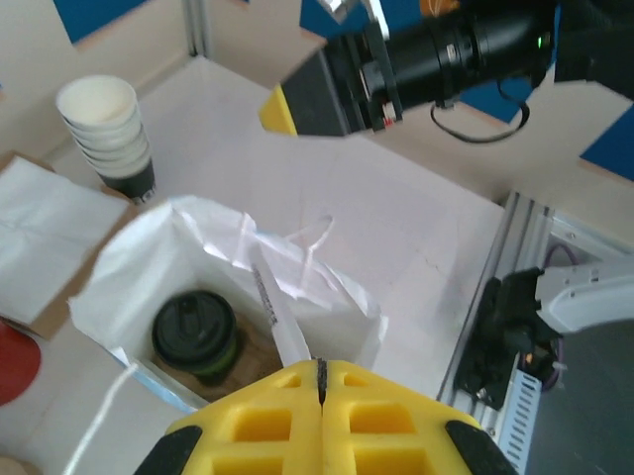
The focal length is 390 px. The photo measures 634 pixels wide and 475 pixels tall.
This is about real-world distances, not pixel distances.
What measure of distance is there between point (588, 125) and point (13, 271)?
2.787ft

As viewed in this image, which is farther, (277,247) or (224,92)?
(224,92)

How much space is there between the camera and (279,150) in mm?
724

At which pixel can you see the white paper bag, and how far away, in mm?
(230, 224), 338 mm

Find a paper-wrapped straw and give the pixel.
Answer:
[280, 315]

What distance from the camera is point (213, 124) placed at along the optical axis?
28.91 inches

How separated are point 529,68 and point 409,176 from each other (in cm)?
47.4

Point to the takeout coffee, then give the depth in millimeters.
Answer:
[193,332], 408 millimeters

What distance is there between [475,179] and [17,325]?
0.781m

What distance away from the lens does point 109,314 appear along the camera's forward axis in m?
0.334

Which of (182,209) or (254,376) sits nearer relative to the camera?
(182,209)

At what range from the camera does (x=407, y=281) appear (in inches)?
24.39

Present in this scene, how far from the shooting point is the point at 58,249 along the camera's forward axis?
0.514 metres

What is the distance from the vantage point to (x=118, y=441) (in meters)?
0.453

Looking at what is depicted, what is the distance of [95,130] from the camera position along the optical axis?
460 mm

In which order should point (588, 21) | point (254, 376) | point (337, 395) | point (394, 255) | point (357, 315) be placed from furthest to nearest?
1. point (394, 255)
2. point (254, 376)
3. point (357, 315)
4. point (588, 21)
5. point (337, 395)

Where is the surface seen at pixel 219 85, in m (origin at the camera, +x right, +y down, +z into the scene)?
(-0.200, -0.309, 0.792)

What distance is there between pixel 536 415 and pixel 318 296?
1.357ft

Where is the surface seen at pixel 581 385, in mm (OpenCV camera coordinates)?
(391, 220, 570)

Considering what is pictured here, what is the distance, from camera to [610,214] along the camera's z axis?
69.2 centimetres
